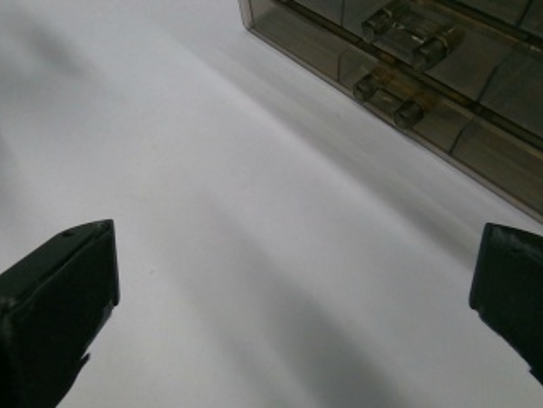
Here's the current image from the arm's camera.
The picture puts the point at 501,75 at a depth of 133 millimeters.
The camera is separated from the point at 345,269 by 162 millimeters.
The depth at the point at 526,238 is 76 millimeters.
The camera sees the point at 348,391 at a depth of 140 millimeters.
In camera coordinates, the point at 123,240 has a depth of 183 millimeters.
